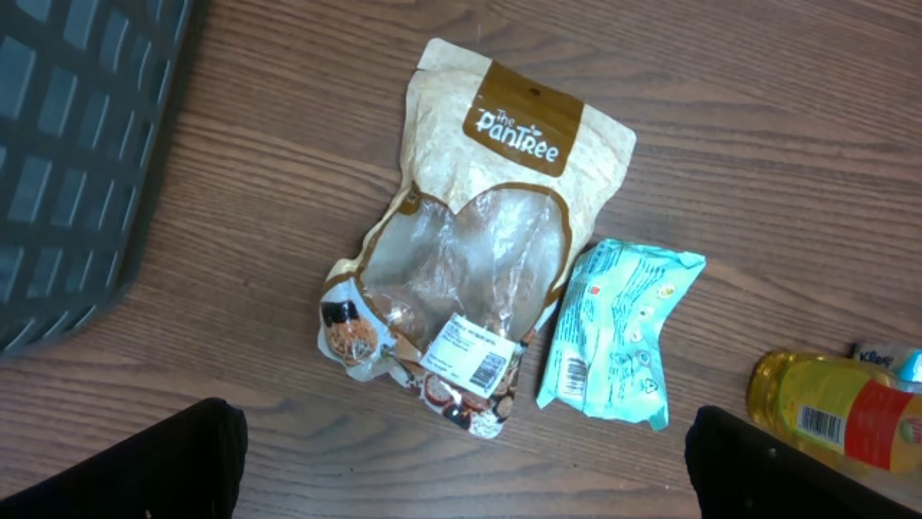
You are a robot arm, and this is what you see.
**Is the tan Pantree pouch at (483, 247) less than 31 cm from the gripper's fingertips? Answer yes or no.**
Yes.

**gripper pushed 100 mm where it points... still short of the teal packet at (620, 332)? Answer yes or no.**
Yes.

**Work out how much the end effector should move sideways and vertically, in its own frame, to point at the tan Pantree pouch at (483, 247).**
Right 1.3 cm, down 4.5 cm.

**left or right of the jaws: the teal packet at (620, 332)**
Right.

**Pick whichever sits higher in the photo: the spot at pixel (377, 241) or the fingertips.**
The spot at pixel (377, 241).

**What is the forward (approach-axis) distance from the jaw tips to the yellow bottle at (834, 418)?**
About 12.9 cm.

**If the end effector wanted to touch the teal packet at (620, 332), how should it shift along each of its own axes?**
Right 10.0 cm, down 9.8 cm, forward 17.4 cm.

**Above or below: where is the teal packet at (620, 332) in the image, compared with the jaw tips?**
Above.

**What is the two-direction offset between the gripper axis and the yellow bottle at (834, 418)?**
Right 21.5 cm, down 12.7 cm.

